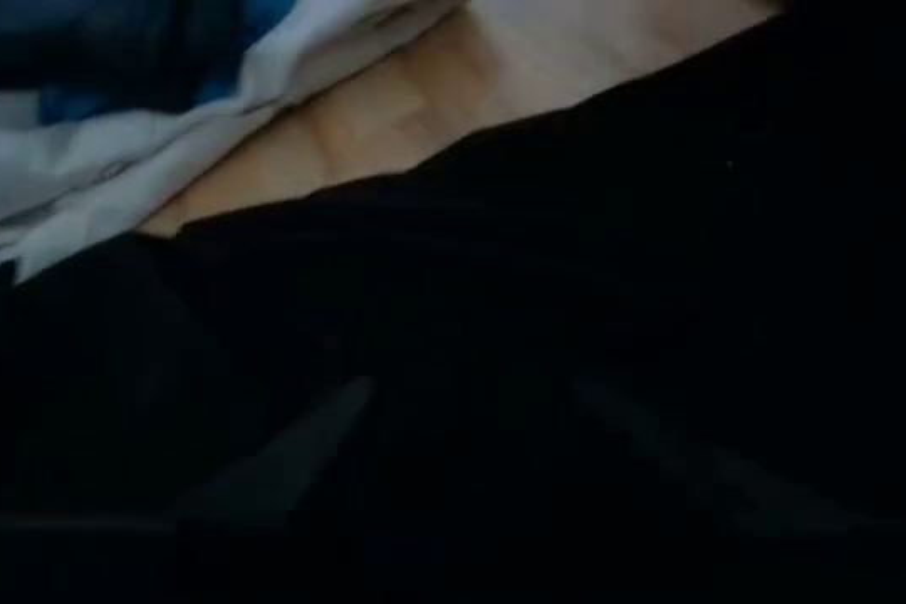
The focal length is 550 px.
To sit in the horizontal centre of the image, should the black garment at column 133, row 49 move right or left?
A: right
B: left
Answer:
A: right
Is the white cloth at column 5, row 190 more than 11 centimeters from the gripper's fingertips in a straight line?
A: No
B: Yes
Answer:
B: Yes
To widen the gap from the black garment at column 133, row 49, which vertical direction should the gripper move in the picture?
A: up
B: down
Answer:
B: down
